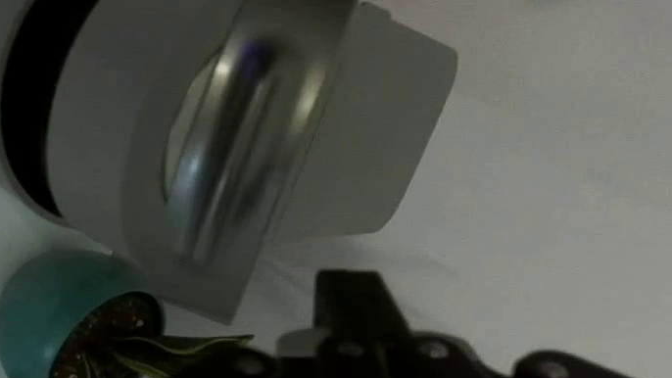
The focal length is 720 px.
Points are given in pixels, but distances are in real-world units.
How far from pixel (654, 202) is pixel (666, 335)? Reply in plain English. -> About 127 millimeters apart.
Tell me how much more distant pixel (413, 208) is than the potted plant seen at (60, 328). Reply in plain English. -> Estimated 302 millimeters.
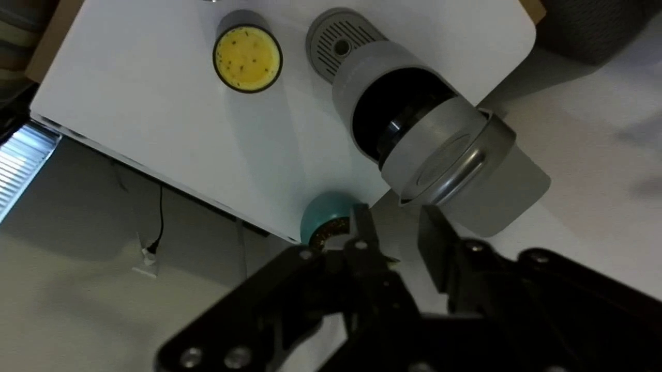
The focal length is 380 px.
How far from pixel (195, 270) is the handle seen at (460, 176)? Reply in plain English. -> About 1052 millimeters apart.
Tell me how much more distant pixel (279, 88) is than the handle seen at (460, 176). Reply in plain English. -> Estimated 339 millimeters.
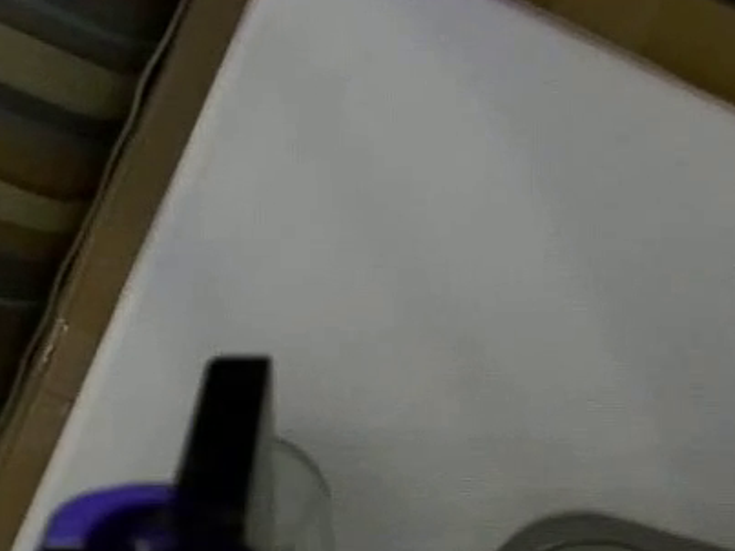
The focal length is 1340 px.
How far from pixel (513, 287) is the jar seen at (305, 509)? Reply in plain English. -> About 145 millimeters apart.
